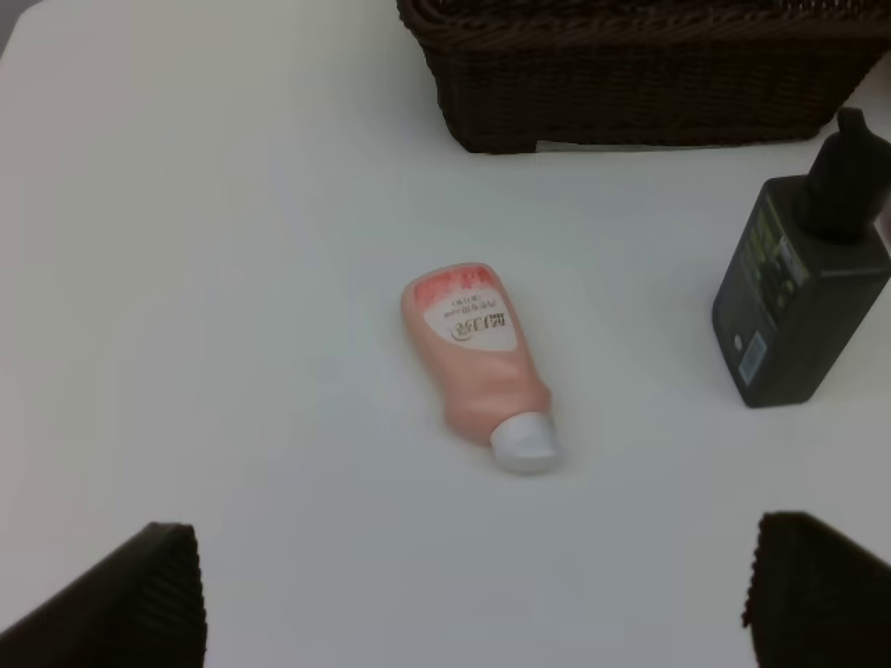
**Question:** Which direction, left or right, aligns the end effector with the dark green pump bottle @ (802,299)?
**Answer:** Pretty sure it's right.

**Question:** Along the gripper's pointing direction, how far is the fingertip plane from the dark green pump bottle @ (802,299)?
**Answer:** 22.9 centimeters or so.

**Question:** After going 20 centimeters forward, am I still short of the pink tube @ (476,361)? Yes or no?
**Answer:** Yes

